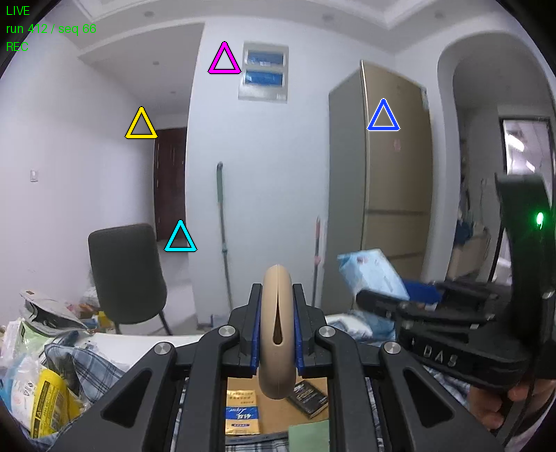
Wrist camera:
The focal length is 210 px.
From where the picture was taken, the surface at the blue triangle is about 86.3 cm away.
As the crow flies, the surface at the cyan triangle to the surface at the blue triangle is 384.2 cm.
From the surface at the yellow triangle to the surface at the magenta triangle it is 249.5 cm.
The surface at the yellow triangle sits 261.8 cm from the camera.
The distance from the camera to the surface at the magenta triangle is 106.1 cm.
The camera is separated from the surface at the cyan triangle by 379.8 cm.
